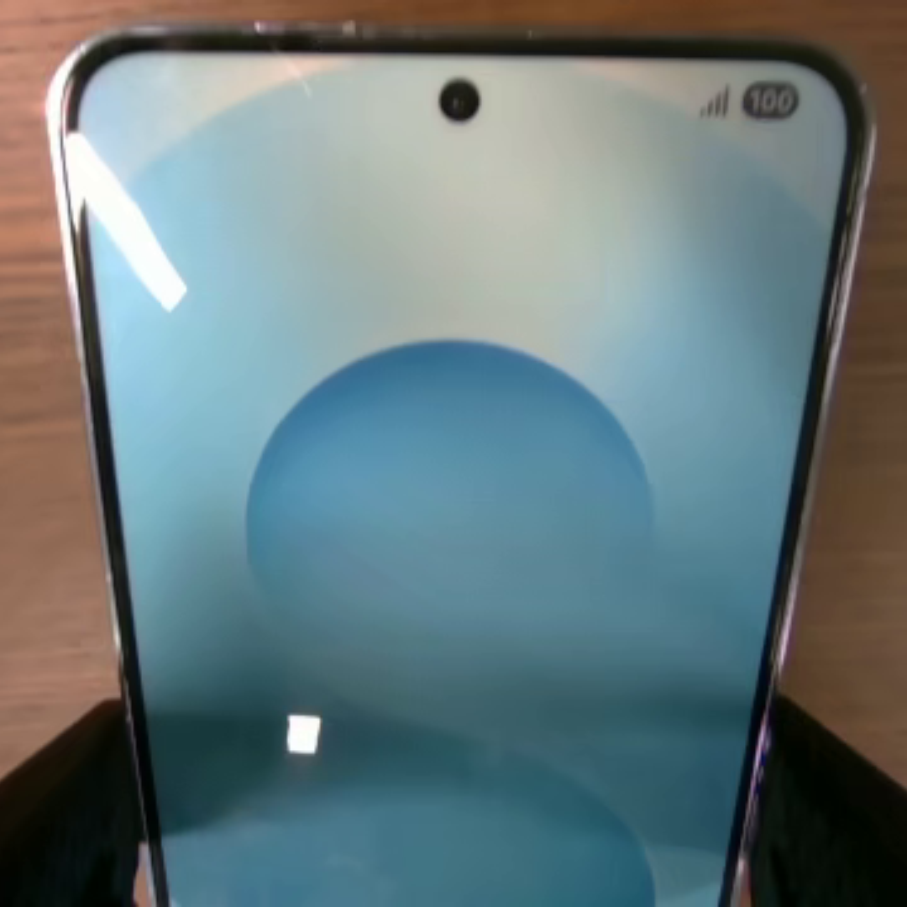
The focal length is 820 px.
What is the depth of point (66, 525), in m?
0.13
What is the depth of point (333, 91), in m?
0.07
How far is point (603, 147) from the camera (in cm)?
7.0
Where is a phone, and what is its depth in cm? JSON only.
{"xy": [462, 253], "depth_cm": 7.4}
